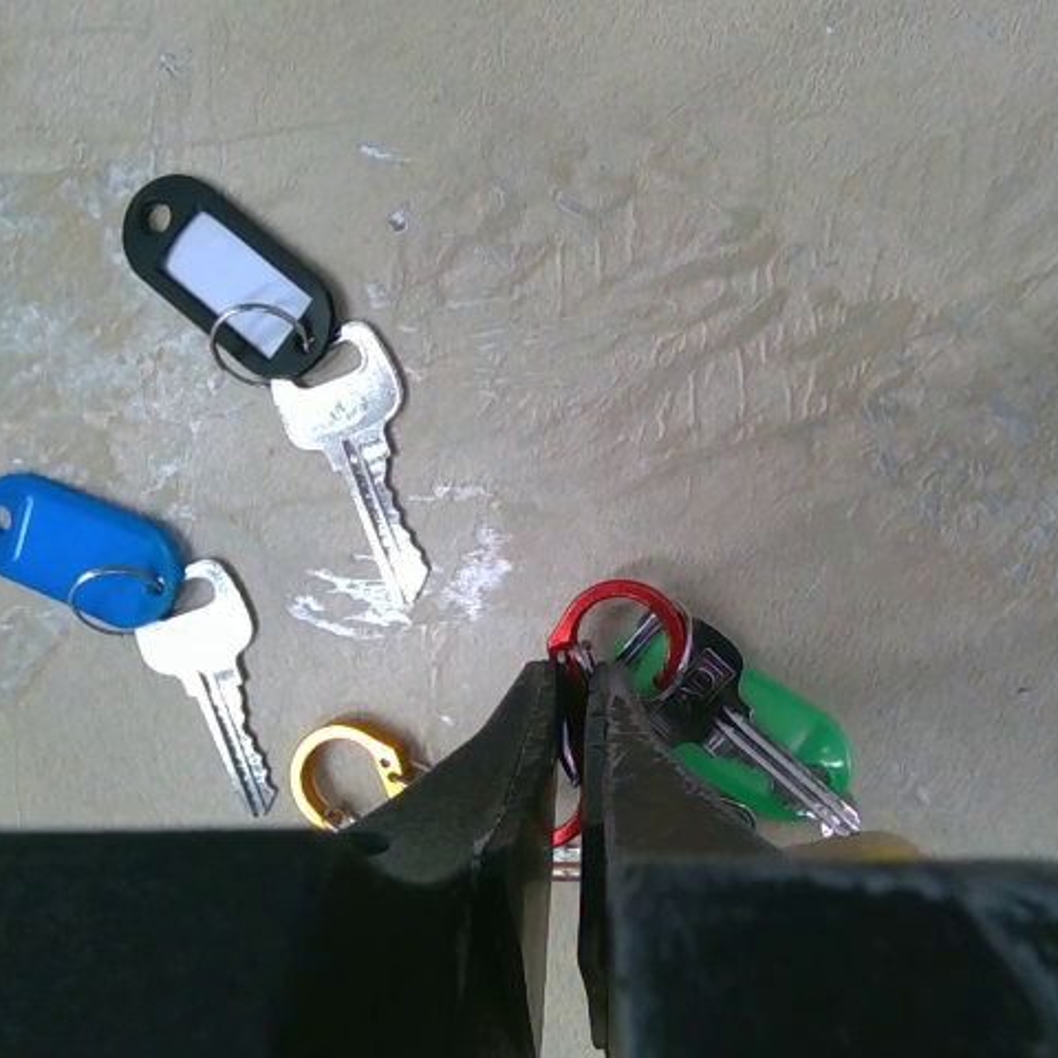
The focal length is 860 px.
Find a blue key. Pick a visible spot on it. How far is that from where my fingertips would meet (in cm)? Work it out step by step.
Where the fingertips would meet: pixel (578, 681), depth ≈ 14.8 cm
Blue key: pixel (93, 556), depth ≈ 17.0 cm
Ahead = object depth − fingertip depth = 17.0 − 14.8 = 2.2 cm
Right of the fingertips ≈ -9.8 cm
Down from the fingertips ≈ -2.1 cm
Distance = √(ahead² + right² + down²) = √(2.2² + (-9.8)² + (-2.1)²) = 10.3 cm
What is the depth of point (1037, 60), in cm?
13.8
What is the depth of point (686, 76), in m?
0.15
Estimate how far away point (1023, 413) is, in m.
0.14
